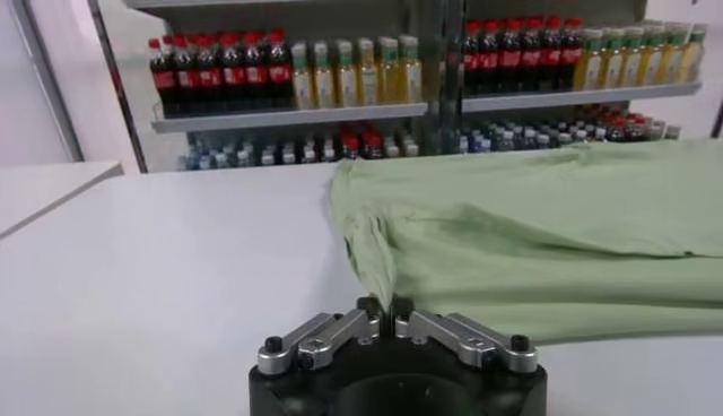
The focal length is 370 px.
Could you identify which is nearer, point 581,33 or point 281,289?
point 281,289

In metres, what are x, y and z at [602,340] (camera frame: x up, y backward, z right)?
(-0.082, -0.240, 0.157)

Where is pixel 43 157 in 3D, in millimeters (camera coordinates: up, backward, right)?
(258, -1693, -1459)

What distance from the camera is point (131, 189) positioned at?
16.44 inches

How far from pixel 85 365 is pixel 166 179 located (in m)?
0.294

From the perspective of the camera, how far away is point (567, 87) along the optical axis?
4.210ft

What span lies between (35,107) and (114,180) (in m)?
1.718

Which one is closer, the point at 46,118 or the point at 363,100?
the point at 363,100

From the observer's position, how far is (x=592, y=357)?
0.206 meters

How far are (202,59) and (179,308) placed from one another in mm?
1104

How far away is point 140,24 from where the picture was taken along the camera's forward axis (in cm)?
137.8

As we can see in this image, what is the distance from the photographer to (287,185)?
411mm

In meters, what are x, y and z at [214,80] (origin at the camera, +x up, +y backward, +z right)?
(0.414, -1.153, -0.458)

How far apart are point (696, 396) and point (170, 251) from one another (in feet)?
1.111

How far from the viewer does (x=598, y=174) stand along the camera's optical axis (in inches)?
15.94

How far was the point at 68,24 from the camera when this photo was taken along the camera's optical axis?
1.660 meters

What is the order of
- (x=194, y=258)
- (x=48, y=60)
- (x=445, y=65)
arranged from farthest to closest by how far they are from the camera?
(x=48, y=60) → (x=445, y=65) → (x=194, y=258)

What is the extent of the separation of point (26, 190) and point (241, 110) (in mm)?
842

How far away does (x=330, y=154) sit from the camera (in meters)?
1.281

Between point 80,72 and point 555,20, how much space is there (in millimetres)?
2025

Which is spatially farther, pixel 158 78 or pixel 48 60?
pixel 48 60

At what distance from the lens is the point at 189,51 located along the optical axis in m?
1.123

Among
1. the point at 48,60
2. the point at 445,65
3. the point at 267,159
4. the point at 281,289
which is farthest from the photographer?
the point at 48,60
